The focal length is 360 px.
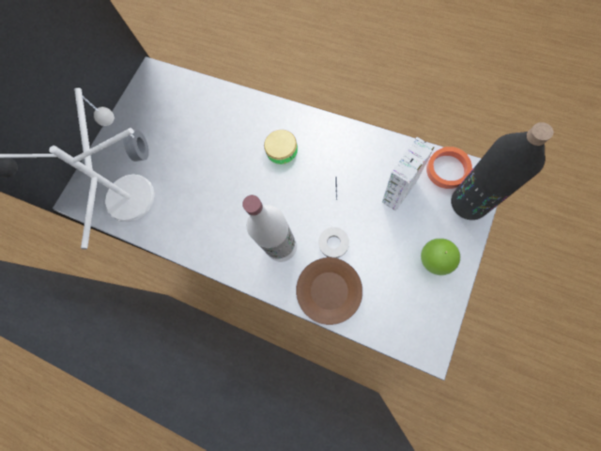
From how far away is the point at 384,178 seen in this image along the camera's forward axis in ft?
2.853

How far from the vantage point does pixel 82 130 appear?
2.525 feet

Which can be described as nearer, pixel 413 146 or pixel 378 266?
pixel 413 146

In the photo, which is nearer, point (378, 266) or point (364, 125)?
point (378, 266)

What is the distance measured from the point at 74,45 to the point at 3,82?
7.46 inches

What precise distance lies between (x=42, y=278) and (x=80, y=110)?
430 mm

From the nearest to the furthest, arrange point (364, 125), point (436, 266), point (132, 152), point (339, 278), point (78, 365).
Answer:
point (78, 365) < point (132, 152) < point (436, 266) < point (339, 278) < point (364, 125)

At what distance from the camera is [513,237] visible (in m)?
1.640

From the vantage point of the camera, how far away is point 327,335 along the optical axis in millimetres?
1605

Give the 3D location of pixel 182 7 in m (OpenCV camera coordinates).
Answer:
(-0.749, -1.387, 2.258)

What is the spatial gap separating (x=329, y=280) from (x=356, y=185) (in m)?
0.243

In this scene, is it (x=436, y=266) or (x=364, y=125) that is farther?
(x=364, y=125)

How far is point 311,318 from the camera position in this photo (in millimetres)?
777

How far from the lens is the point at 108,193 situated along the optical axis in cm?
92.5

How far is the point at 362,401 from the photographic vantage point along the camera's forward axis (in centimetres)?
112.0

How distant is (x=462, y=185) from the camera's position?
2.484ft

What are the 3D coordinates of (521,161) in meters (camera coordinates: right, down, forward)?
(0.357, -0.104, 0.574)

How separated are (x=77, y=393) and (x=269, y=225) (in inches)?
63.69

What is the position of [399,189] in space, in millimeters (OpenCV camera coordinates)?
(204, -74, 731)

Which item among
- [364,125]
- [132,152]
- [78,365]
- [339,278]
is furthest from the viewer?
[364,125]

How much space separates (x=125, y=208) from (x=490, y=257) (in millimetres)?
1511

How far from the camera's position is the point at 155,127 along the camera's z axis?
984mm

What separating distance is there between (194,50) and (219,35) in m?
0.175
